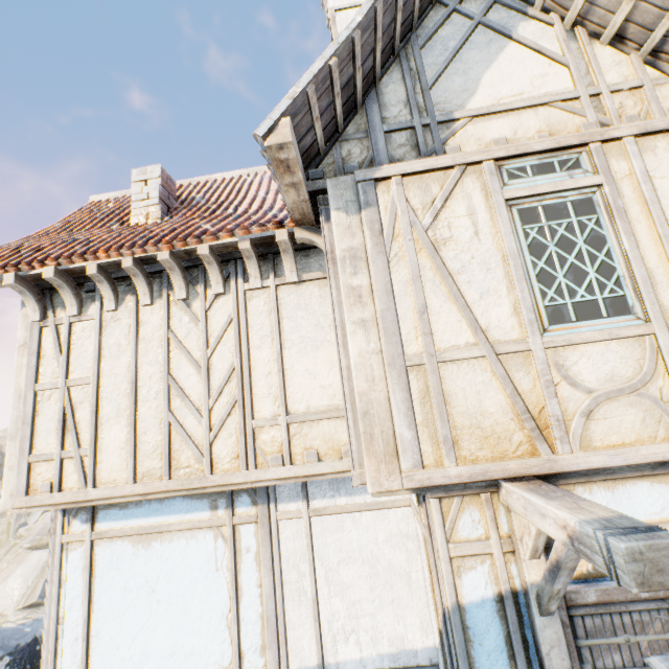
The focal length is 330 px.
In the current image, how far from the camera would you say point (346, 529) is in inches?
169

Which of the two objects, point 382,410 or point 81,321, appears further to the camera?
point 81,321

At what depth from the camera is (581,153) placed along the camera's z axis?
10.6 feet

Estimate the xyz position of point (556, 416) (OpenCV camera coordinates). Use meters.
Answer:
(1.80, 0.66, 2.71)

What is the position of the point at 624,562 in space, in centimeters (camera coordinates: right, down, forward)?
(124, 98, 143)

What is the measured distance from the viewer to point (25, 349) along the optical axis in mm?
4684

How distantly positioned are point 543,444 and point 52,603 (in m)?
6.24

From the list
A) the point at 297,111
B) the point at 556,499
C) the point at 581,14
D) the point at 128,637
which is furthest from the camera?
the point at 128,637

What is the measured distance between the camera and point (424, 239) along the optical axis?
10.4 feet

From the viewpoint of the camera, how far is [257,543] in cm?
436

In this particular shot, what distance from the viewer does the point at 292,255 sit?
4.32 m

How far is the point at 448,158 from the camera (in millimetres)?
3303

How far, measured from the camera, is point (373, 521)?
4289 millimetres

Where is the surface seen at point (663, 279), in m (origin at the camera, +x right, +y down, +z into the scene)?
(2.85, -0.48, 2.90)

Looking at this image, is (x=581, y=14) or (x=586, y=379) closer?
(x=586, y=379)

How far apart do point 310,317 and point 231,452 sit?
6.32 feet

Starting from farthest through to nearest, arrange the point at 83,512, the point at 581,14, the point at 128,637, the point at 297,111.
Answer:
the point at 83,512, the point at 128,637, the point at 581,14, the point at 297,111

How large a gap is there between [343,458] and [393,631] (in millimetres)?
2209

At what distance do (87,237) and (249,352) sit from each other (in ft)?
10.2

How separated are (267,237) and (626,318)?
3804 mm

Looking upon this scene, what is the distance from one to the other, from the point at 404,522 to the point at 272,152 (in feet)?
14.5

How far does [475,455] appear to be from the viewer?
108 inches
